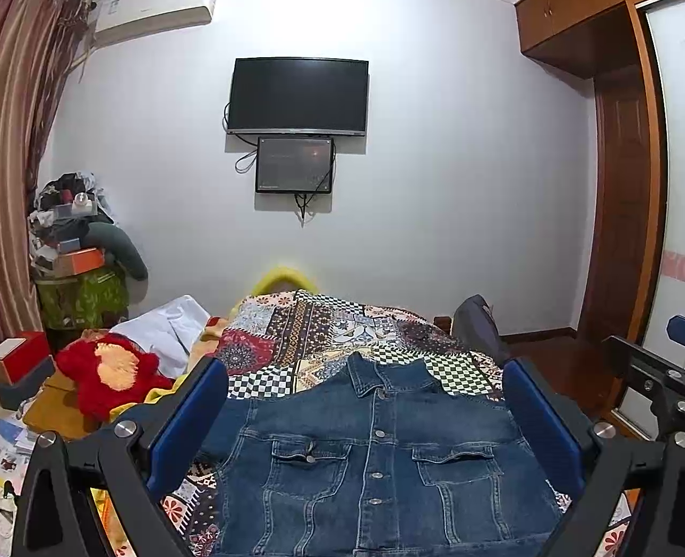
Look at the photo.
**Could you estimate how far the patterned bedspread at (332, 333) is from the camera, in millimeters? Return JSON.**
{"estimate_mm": 956}

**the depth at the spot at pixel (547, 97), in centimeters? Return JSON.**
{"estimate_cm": 169.9}

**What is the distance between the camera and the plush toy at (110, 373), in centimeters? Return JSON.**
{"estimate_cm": 61.6}

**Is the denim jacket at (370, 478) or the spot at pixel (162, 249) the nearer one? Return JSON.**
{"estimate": "denim jacket at (370, 478)"}

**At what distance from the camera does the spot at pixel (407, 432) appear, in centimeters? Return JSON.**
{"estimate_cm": 53.0}

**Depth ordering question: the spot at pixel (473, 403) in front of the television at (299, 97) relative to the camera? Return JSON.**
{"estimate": true}

